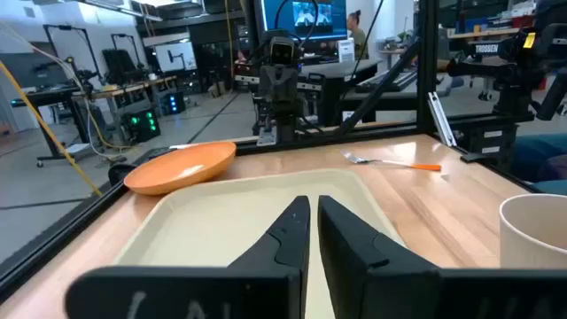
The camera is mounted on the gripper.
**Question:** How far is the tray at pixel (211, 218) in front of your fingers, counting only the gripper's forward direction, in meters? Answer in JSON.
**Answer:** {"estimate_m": 0.323}

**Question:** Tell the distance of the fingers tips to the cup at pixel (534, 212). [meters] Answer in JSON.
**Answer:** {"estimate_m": 0.234}

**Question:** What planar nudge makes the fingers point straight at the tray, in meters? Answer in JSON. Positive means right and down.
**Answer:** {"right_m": -0.136, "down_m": 0.196}

